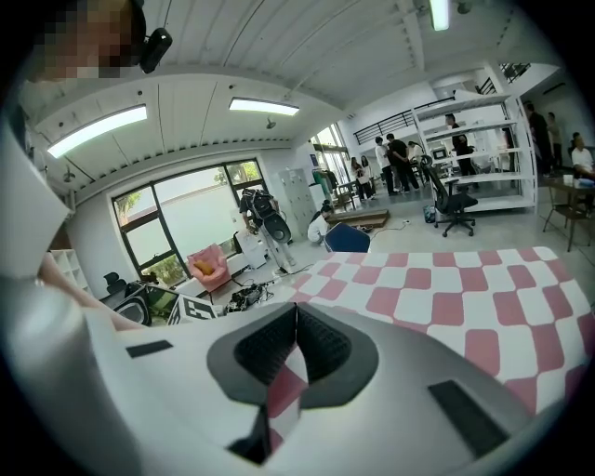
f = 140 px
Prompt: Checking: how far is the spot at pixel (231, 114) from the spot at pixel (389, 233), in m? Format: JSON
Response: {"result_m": 3.50}

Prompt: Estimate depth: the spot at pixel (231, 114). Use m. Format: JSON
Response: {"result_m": 1.88}

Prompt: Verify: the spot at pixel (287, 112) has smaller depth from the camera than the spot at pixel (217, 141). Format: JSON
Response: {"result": true}

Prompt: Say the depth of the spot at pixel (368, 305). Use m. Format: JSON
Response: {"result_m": 0.28}

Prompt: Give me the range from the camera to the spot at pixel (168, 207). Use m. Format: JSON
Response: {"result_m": 2.30}

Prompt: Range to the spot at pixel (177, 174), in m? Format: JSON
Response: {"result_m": 2.37}

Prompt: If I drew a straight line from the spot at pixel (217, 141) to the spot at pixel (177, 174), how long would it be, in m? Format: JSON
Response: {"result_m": 1.13}

